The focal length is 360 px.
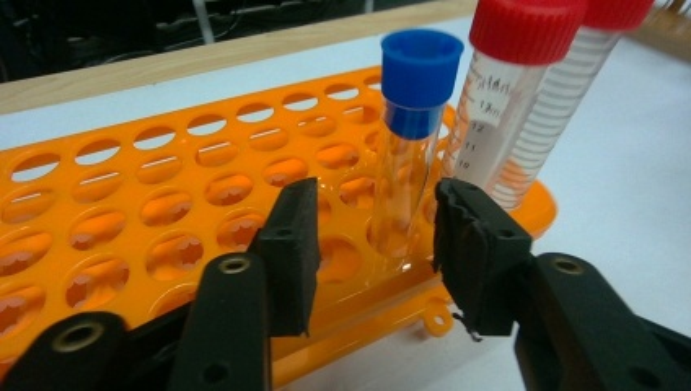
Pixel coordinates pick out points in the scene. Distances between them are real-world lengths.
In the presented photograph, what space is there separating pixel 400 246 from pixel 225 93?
208 millimetres

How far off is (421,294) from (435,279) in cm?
1.7

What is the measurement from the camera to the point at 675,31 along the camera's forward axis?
1.025 feet

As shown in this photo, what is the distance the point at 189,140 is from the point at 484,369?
0.498 feet

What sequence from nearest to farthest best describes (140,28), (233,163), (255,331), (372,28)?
(255,331), (233,163), (372,28), (140,28)

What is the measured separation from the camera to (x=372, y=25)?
401mm

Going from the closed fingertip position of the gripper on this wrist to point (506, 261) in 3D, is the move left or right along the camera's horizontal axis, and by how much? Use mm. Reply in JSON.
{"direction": "right", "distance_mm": 22}

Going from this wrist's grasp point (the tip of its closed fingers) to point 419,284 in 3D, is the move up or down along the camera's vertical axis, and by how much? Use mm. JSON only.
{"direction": "down", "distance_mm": 21}

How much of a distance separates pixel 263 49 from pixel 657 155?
0.34 meters

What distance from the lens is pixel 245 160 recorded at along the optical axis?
14.4cm

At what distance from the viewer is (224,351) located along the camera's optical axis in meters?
0.05

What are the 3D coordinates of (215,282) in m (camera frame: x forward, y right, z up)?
(0.065, -0.024, -0.016)

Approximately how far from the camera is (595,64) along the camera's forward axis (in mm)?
89

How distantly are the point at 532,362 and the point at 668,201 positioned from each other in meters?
0.20

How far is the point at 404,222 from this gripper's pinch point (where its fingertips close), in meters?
0.02

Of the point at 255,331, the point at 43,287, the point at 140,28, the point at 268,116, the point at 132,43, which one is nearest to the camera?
the point at 255,331

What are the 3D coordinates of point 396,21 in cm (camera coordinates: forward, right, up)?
(40.8, 5.9, 20.2)

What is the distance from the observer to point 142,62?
0.34 metres

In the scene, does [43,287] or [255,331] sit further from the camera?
[43,287]

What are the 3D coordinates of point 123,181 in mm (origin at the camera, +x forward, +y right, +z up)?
(136, -86, 6)

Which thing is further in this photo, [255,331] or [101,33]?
[101,33]

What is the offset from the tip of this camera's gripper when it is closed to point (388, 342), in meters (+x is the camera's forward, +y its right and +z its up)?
(0.028, 0.008, -0.052)

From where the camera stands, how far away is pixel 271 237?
0.07m

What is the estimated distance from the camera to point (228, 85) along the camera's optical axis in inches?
10.71

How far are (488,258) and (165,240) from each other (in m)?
0.10

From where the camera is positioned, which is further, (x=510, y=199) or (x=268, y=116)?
(x=268, y=116)

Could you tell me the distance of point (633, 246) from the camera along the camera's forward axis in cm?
17.4
